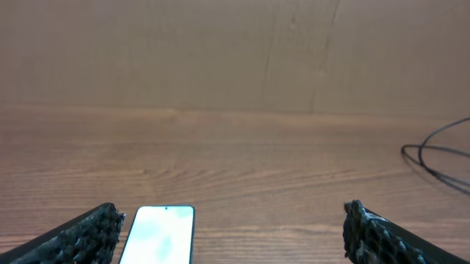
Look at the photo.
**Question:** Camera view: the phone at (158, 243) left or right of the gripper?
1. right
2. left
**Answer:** 2

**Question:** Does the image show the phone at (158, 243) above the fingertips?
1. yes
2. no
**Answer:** 2

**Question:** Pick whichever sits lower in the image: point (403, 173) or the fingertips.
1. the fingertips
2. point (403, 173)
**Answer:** 1

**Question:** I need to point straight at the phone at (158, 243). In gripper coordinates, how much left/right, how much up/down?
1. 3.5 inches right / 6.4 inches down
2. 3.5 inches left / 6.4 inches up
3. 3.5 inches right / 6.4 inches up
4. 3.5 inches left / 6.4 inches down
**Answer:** 4

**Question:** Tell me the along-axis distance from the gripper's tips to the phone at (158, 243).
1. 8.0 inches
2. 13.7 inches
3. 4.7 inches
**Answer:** 3

